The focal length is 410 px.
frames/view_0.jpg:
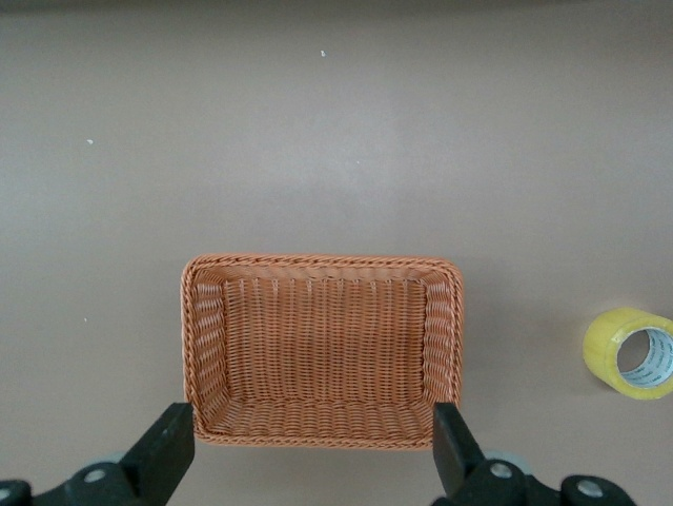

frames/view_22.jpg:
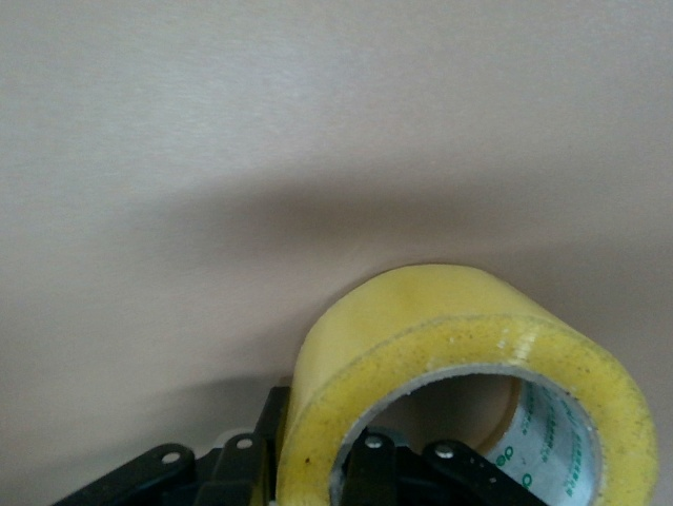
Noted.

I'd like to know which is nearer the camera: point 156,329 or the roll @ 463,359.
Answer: Looks like the roll @ 463,359.
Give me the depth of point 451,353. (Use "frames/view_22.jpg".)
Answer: Point 451,353 sits about 0.101 meters away.
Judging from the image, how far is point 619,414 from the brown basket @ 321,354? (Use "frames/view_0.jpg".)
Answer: That's roughly 0.428 meters.
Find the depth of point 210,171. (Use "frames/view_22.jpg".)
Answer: I'd estimate 0.142 meters.
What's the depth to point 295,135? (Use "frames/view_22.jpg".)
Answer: It's roughly 0.141 meters from the lens.
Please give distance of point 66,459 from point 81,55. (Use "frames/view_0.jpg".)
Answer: My estimate is 0.566 meters.
